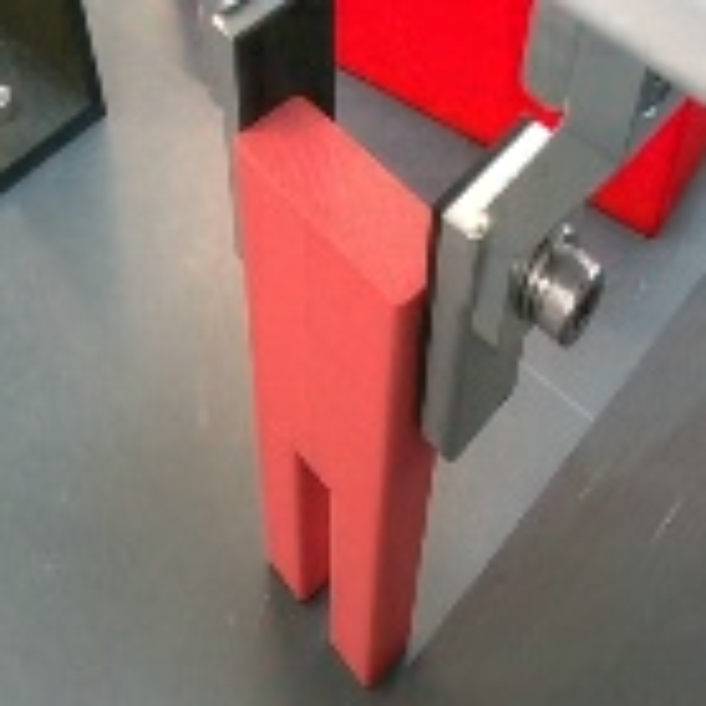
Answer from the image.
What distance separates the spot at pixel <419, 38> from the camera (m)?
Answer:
About 0.297 m from the camera.
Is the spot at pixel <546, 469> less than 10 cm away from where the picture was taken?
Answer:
no
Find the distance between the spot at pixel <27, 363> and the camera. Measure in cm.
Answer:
Approximately 24.9 cm.
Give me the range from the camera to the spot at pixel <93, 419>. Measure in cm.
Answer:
Maybe 23.6 cm.
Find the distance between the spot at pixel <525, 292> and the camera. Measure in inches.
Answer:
Its depth is about 4.3 in.
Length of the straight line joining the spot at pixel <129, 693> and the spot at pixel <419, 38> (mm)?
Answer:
It comes to 199 mm.
